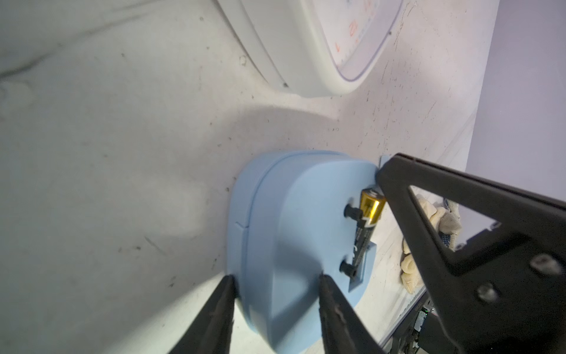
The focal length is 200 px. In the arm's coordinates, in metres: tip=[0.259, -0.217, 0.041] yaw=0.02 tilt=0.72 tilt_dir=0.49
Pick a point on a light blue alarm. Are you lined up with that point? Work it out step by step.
Light blue alarm: at (290, 214)
Where the gripper would land, going straight down: (278, 287)
Gap right in the image: about -0.006 m, after correcting for the viewing angle (in raw pixels, the point is right of the landing spot)
Gap up in the image: about 0.039 m
Image right, in the arm's axes = (cos(yaw), sin(yaw)) = (cos(0.02), sin(0.02)) = (1.000, 0.020)
Image up, in the arm's axes = (-sin(yaw), cos(yaw)) = (-0.020, 1.000)
Move = gap right * image right + gap up * image up = -0.006 * (1.000, 0.020) + 0.039 * (-0.020, 1.000) = (-0.007, 0.039) m
New position = tip + move = (0.259, -0.217) + (-0.007, 0.039) = (0.252, -0.178) m
Distance to move = sqrt((-0.007)^2 + 0.039^2) = 0.040 m
Lined up (within 0.02 m)? 0.040 >= 0.02, so no
